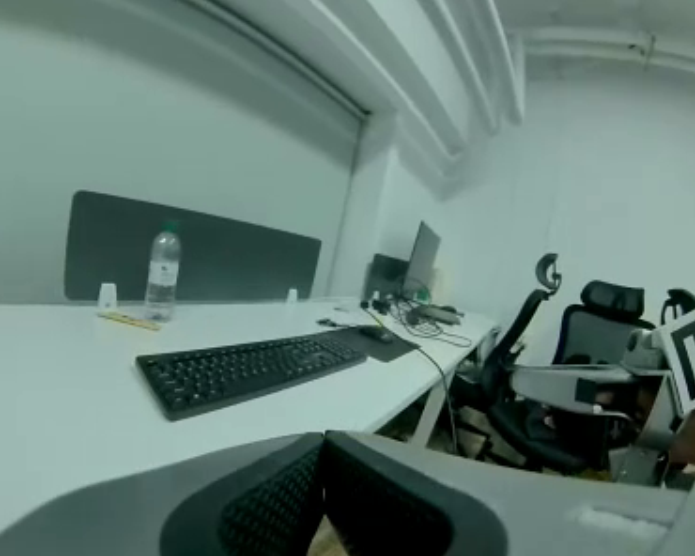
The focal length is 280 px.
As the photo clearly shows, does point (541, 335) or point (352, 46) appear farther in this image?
point (541, 335)

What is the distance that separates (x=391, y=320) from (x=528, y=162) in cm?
184.5

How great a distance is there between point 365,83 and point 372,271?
0.94 metres

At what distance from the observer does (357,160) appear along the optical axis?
5.075 ft

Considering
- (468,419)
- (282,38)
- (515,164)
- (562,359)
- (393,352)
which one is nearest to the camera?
(393,352)

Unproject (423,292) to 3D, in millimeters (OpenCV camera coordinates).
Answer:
(559, 102, 2051)

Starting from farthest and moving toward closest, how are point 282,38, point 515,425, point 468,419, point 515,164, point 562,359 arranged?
point 515,164 > point 468,419 > point 562,359 > point 515,425 > point 282,38

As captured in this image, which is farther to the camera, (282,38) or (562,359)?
(562,359)

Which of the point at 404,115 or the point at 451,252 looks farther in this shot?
the point at 451,252

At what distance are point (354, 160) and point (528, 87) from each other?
71.01 inches

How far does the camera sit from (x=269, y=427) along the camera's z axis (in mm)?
327

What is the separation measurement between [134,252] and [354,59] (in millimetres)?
1170

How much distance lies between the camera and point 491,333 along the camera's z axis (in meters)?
1.49

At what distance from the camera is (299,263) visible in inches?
40.09

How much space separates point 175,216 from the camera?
624mm

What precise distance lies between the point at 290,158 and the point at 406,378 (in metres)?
1.04

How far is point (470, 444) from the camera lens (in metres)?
1.61

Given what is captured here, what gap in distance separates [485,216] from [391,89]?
1.25 metres

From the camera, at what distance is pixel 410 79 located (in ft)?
4.57

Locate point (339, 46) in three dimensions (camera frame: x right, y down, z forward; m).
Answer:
(-0.020, -0.966, 0.993)

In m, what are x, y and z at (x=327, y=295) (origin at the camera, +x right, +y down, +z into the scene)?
(-0.112, 0.102, 1.605)

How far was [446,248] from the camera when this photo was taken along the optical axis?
2.25 metres

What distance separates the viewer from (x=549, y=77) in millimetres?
1842
